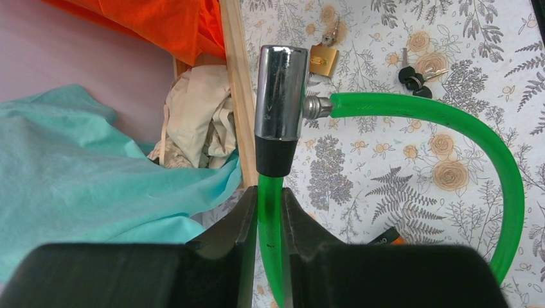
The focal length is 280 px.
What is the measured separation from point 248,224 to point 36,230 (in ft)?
1.130

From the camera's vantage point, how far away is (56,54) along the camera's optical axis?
0.596 metres

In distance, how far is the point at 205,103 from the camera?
1.866 ft

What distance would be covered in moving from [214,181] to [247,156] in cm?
9.4

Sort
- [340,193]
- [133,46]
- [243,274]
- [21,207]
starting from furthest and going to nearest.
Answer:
1. [133,46]
2. [340,193]
3. [21,207]
4. [243,274]

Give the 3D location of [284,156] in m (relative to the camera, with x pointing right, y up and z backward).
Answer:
(0.005, 0.000, -0.126)

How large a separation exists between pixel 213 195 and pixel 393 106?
36.6 cm

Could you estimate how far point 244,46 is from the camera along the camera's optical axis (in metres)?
0.625

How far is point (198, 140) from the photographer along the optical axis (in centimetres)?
57.4

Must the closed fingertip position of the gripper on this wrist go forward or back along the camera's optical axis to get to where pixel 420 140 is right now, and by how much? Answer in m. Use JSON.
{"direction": "forward", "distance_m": 0.230}

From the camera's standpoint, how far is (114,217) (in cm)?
35.6

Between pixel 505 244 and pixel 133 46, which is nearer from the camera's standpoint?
pixel 505 244

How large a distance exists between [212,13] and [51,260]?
69.9 centimetres

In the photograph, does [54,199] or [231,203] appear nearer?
[54,199]

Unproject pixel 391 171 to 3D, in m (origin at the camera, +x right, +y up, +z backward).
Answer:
(0.173, -0.022, -0.405)

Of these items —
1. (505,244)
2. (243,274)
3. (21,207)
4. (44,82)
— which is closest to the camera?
(243,274)

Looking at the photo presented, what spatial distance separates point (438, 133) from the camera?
1.193 feet

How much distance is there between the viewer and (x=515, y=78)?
31.2cm

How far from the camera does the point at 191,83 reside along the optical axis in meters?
0.584

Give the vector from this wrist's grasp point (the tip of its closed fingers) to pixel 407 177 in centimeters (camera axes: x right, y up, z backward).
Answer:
(19.2, -1.0, -24.0)

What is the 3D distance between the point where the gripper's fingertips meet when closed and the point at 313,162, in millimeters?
357

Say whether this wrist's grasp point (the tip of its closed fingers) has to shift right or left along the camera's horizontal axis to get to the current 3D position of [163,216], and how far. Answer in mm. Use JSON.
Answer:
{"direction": "left", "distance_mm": 144}

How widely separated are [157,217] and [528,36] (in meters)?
0.489

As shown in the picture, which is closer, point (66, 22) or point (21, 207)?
point (21, 207)

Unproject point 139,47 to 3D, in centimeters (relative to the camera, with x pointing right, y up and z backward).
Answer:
(-35.8, 29.2, -72.9)

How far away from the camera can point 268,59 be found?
113 millimetres

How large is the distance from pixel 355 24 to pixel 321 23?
70 mm
